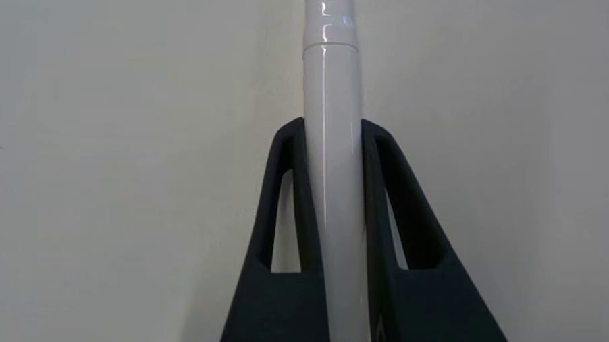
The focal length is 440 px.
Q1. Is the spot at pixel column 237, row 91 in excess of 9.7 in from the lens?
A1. no

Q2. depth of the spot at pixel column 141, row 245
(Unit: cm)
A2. Somewhere near 11.5 cm.

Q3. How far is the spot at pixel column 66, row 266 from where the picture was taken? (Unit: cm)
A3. I'd say 11.4 cm.

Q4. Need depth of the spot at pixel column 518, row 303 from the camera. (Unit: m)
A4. The depth is 0.115 m.

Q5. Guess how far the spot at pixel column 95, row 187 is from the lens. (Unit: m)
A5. It's roughly 0.119 m from the lens.

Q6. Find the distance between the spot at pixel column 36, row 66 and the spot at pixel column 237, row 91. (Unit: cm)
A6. Somewhere around 6.3 cm.

